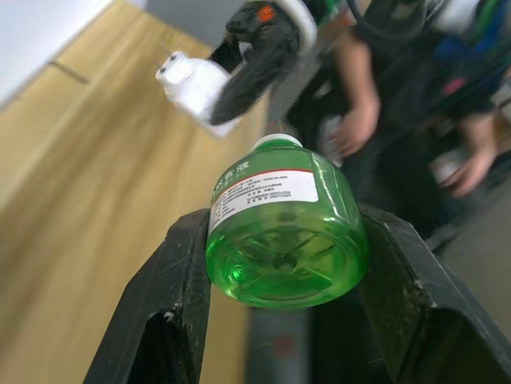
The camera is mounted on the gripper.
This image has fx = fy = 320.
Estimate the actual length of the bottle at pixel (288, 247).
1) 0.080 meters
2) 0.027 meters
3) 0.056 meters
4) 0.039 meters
3
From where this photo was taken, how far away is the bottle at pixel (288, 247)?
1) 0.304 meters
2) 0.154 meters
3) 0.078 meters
3
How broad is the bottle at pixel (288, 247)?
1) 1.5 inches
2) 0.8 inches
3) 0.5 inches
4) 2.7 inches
1
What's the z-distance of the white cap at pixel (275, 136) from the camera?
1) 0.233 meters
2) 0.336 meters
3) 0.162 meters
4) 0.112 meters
4
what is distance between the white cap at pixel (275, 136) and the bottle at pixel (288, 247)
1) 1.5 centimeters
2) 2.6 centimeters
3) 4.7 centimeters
3
